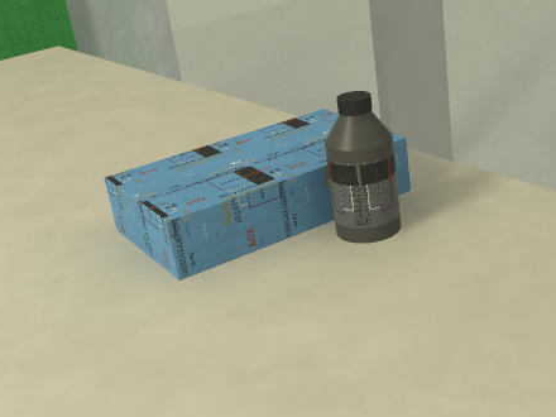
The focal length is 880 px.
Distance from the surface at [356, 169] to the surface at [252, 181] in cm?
approximately 10 centimetres
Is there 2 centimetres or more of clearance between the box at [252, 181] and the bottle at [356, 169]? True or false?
false
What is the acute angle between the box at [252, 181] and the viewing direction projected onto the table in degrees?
approximately 63 deg
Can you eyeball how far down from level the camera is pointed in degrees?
approximately 23 deg
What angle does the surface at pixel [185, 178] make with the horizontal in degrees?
approximately 0 deg
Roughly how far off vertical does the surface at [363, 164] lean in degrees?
approximately 0 deg
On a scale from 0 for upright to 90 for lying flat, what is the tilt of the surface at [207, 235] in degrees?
approximately 0 deg
